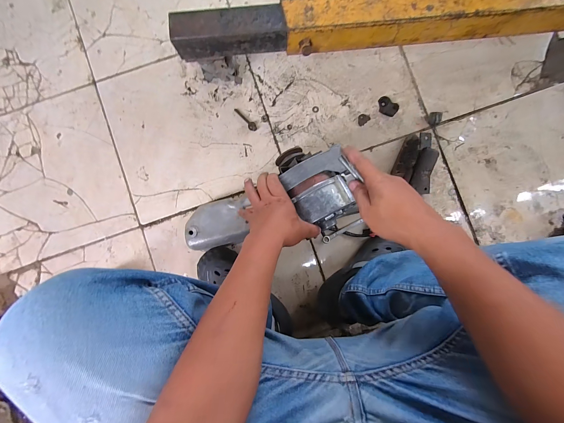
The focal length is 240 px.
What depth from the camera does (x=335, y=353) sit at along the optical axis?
0.34 meters

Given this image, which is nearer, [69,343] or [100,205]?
[69,343]

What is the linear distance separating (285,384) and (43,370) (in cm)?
23.1

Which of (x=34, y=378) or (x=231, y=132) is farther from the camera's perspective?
(x=231, y=132)

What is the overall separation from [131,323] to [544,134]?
3.192ft

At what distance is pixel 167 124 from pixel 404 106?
631 mm

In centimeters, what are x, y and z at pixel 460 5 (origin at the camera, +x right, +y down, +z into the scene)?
(34.9, -40.4, 47.1)

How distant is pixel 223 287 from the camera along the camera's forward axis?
287 millimetres

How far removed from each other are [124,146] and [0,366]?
56.4cm

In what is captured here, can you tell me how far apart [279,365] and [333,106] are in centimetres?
59.7

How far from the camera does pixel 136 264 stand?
2.067ft

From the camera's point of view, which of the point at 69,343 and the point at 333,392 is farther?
the point at 333,392

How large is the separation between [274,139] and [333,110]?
0.571 feet

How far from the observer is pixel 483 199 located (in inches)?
24.88

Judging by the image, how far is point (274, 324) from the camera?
53.5 cm

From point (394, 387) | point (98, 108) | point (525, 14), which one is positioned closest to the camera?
point (394, 387)

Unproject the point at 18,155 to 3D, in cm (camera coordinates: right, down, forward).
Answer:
(-69.6, -14.7, 63.7)

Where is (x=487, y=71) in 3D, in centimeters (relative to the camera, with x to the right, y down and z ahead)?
(54.1, -36.7, 63.2)

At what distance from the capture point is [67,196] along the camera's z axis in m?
0.63

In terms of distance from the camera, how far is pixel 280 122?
63.7cm

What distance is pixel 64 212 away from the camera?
2.072 ft

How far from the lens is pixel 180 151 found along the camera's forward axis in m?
0.63

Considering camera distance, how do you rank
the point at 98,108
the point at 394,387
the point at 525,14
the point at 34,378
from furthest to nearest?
the point at 98,108 → the point at 525,14 → the point at 394,387 → the point at 34,378
